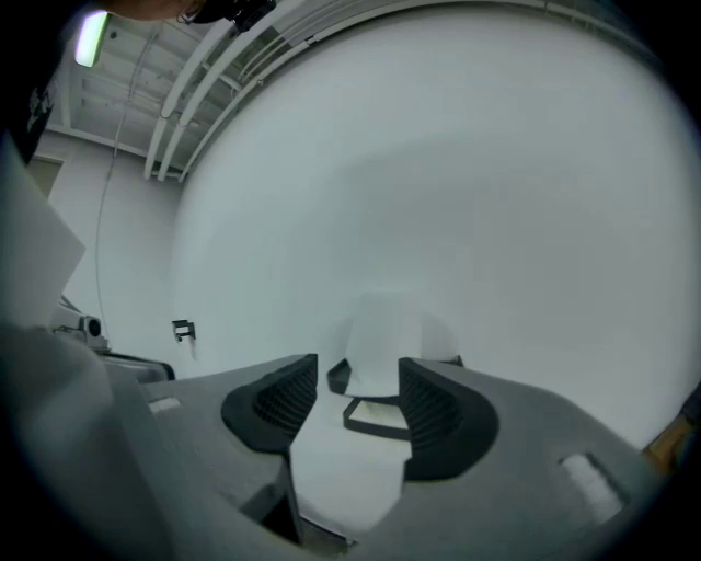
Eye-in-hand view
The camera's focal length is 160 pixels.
1. What depth does the camera see the surface at column 380, row 152 at?
277 mm
2. Is it the case that the surface at column 216, row 295 is closer to the camera than the surface at column 364, row 297? Yes or no?
no
3. Give me the range from the camera to the surface at column 461, row 190.
216 mm
4. How far is it from the surface at column 461, row 190 over to the surface at column 459, row 226?
62 mm
